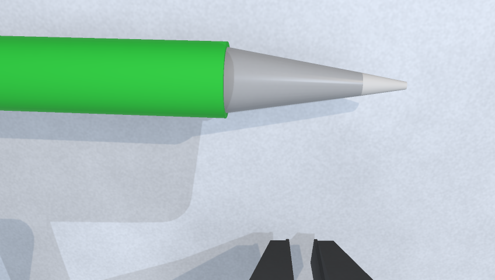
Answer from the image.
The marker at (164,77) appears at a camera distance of 8.0 cm.
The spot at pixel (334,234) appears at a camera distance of 11.0 cm.
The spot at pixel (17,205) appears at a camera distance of 11.3 cm.
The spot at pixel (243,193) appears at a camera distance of 10.7 cm.
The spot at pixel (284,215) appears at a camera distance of 10.9 cm.
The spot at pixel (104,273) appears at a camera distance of 12.0 cm.
